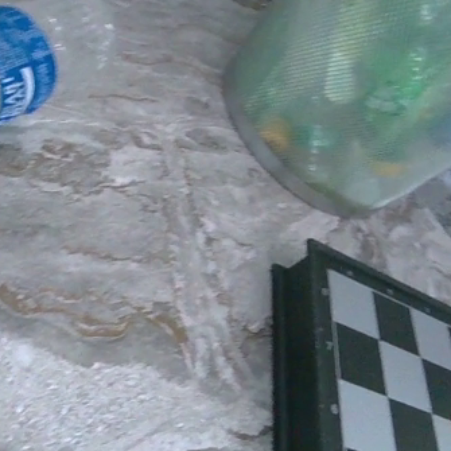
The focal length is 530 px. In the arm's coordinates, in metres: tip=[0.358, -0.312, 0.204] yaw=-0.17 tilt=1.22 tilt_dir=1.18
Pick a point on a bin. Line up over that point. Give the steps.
Bin: pixel (389, 46)
Spot straight below the gripper: below the picture
Gap right in the picture ≈ 0.176 m
Gap up in the picture ≈ 0.287 m
Picture right, in the arm's axes = (cos(yaw), sin(yaw)) = (cos(-0.17), sin(-0.17)) = (0.986, -0.169)
Picture up, in the arm's axes = (-sin(yaw), cos(yaw)) = (0.169, 0.986)
Move = gap right × picture right + gap up × picture up = 0.176 × (0.986, -0.169) + 0.287 × (0.169, 0.986) = (0.222, 0.253) m
Goal = tip + move = (0.358, -0.312) + (0.222, 0.253) = (0.580, -0.059) m
Distance to move = √(0.222² + 0.253²) = 0.337 m
Already lined up (within 0.02 m)? 0.337 ≥ 0.02, so no
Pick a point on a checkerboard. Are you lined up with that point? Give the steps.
Checkerboard: pixel (416, 411)
Spot straight below the gripper: below the picture
Gap right in the picture ≈ 0.254 m
Gap up in the picture ≈ 0.088 m
Picture right, in the arm's axes = (cos(yaw), sin(yaw)) = (cos(-0.17), sin(-0.17)) = (0.986, -0.169)
Picture up, in the arm's axes = (-sin(yaw), cos(yaw)) = (0.169, 0.986)
Move = gap right × picture right + gap up × picture up = 0.254 × (0.986, -0.169) + 0.088 × (0.169, 0.986) = (0.265, 0.044) m
Goal = tip + move = (0.358, -0.312) + (0.265, 0.044) = (0.623, -0.268) m
Distance to move = √(0.265² + 0.044²) = 0.269 m
Lined up (within 0.02 m)? 0.269 ≥ 0.02, so no
